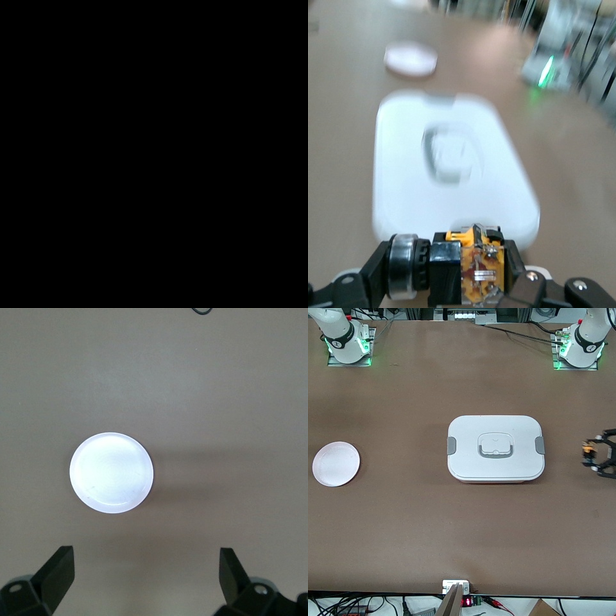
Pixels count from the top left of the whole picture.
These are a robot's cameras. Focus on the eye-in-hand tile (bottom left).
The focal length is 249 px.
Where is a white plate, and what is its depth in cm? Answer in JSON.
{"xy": [110, 472], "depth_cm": 56.4}
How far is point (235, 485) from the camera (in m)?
0.58
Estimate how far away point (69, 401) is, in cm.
53.6
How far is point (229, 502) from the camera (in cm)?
58.9
